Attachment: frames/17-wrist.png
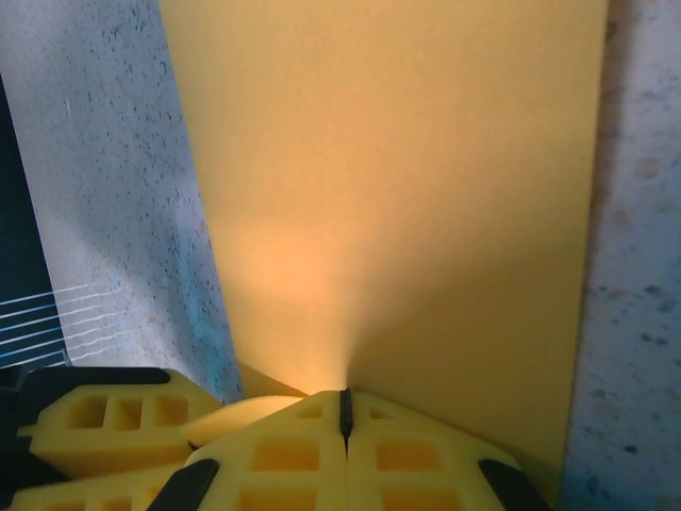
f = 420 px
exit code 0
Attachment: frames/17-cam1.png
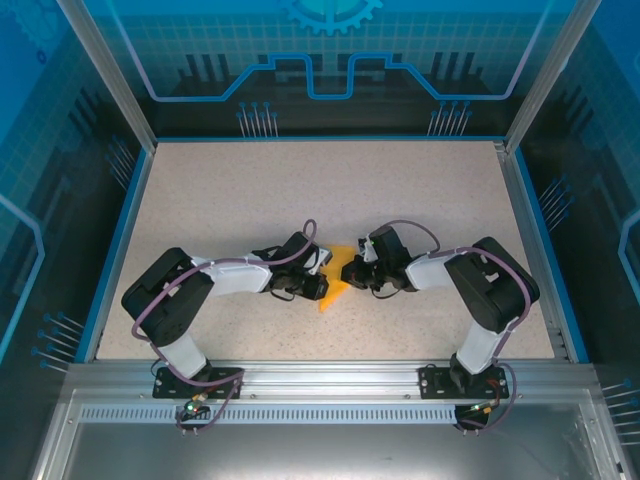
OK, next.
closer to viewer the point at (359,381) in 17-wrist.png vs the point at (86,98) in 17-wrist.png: the point at (359,381) in 17-wrist.png
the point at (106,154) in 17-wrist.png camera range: 21.2 cm
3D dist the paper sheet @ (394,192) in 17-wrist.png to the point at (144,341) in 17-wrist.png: 21.0 cm
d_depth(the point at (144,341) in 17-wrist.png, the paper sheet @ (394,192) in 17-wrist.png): 16.1 cm
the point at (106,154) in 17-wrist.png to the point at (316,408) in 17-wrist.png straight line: 19.4 cm
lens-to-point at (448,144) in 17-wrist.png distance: 6.3 cm
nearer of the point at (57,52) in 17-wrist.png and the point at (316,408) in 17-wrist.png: the point at (316,408) in 17-wrist.png
